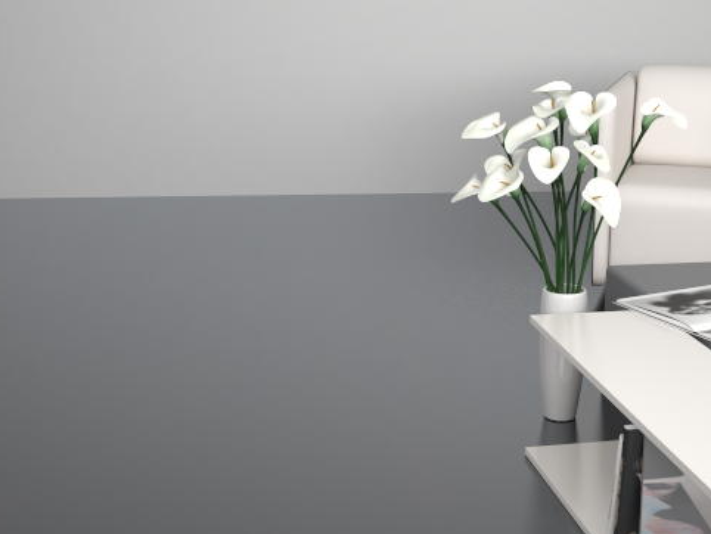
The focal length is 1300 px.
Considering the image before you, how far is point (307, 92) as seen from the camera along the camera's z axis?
567 centimetres

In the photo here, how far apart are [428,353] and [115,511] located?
1.17 metres

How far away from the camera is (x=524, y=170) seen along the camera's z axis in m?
5.88

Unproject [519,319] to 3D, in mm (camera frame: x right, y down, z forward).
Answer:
(493, 157, 3909)

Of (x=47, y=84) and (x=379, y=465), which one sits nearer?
(x=379, y=465)

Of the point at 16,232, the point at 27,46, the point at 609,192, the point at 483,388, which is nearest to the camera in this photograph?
the point at 609,192

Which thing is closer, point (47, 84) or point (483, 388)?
point (483, 388)

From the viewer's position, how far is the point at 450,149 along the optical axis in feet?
19.1

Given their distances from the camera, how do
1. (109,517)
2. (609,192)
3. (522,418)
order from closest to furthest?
1. (109,517)
2. (609,192)
3. (522,418)

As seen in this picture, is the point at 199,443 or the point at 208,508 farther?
the point at 199,443

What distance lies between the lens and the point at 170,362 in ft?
11.6

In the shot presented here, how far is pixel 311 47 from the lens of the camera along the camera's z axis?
5624 millimetres

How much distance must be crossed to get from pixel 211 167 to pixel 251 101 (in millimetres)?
334

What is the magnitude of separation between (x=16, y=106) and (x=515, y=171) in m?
3.21

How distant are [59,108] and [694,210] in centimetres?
285

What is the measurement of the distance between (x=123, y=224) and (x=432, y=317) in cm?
169

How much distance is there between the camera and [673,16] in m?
5.78

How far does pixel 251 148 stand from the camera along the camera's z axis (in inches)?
224

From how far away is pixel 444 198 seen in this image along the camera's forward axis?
18.8ft

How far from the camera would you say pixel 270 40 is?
5595 millimetres

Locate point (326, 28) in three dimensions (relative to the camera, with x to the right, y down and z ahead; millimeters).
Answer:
(-128, -1032, 5611)

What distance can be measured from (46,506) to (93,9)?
127 inches

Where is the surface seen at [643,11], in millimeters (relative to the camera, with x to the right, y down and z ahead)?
(1311, -1162, 5759)
